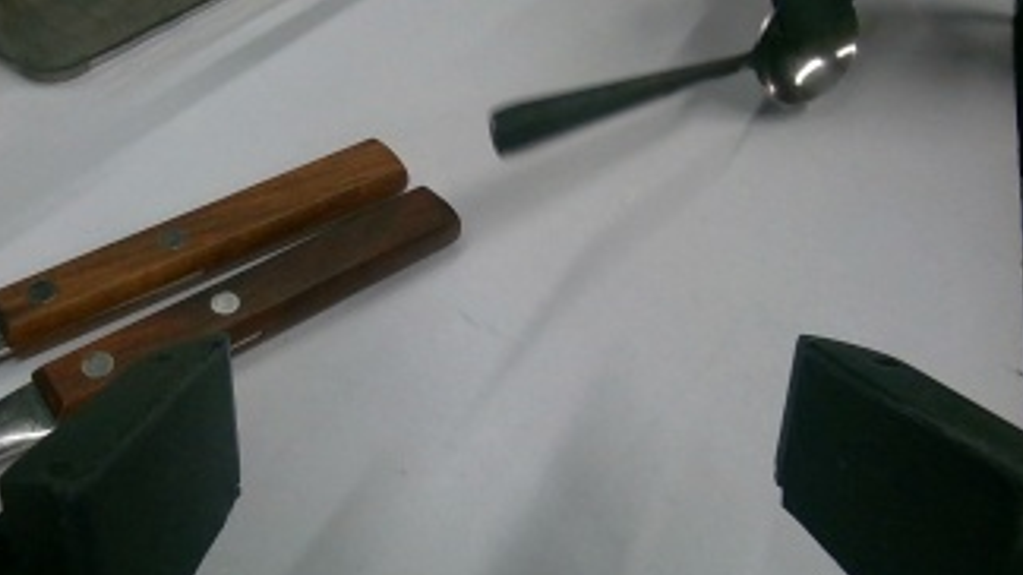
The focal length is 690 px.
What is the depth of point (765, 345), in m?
0.175
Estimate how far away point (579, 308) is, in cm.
17.1
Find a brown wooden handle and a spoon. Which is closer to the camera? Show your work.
Brown wooden handle: pixel (58, 301), depth ≈ 13.6 cm
Spoon: pixel (800, 58), depth ≈ 22.4 cm
Depths: 13.6 < 22.4
Answer: brown wooden handle
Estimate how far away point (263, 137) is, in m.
0.189
